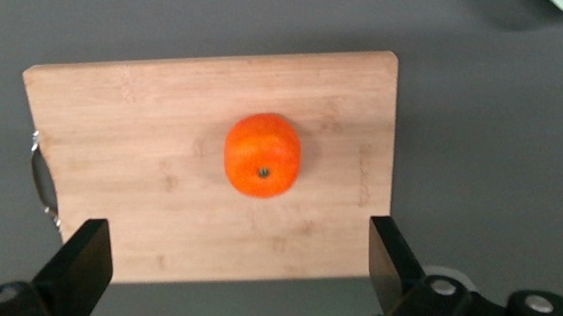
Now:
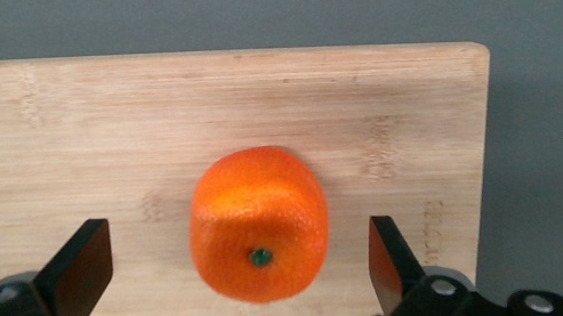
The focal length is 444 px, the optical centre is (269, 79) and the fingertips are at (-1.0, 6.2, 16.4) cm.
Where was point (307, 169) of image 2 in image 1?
[290, 126]
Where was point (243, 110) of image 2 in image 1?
[252, 92]
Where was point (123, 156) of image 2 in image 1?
[182, 119]
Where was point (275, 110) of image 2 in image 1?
[271, 92]
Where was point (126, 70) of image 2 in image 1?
[183, 69]
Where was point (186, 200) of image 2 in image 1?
[219, 144]
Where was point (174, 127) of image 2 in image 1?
[211, 102]
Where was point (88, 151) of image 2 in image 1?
[160, 116]
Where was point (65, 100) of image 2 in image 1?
[147, 87]
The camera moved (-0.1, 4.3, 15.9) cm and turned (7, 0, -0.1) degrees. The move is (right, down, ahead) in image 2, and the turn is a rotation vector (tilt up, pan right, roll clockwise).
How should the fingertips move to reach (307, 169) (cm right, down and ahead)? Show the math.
Match in image 1: (290, 126)
Lens distortion: small
With the camera's turn undone = (290, 126) rotated by (-7, 0, 0.1) degrees = (290, 182)
Parallax in x = 290 - 307 = -17 px
Pixels from centre = 290 - 269 = 21 px
Depth = (focal length * move right - pixels from centre * move ahead) / parallax = (444 * (-0.1) - 21 * 15.9) / (-17) = (-44.4 - 333.9) / (-17) = -378.3 / (-17) = 22.3 cm
Right of the camera = (x - centre x) * depth / focal length = (307 - 269) * 22.3 / 444 = 1.9 cm
Down from the camera = (y - centre y) * depth / focal length = (169 - 79) * 22.3 / 444 = 4.5 cm
From the fingertips = (right, down, depth) - fingertips = (1.9, 4.5, 22.3) - (-1.0, 6.2, 16.4) = (2.9, -1.7, 5.9) cm
Between the fingers? no
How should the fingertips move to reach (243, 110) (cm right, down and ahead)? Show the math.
Match in image 1: (252, 92)
Lens distortion: small
With the camera's turn undone = (252, 92) rotated by (-7, 0, 0.1) degrees = (252, 147)
Parallax in y = 147 - 110 = 37 px
Pixels from centre = 147 - 79 = 68 px
Depth = (focal length * move down - pixels from centre * move ahead) / parallax = (444 * 4.3 - 68 * 15.9) / 37 = (1909.2 - 1081.2) / 37 = 828 / 37 = 22.4 cm
Right of the camera = (x - centre x) * depth / focal length = (243 - 269) * 22.4 / 444 = -1.3 cm
Down from the camera = (y - centre y) * depth / focal length = (110 - 79) * 22.4 / 444 = 1.6 cm
From the fingertips = (right, down, depth) - fingertips = (-1.3, 1.6, 22.4) - (-1.0, 6.2, 16.4) = (-0.3, -4.6, 6.0) cm
Between the fingers? no
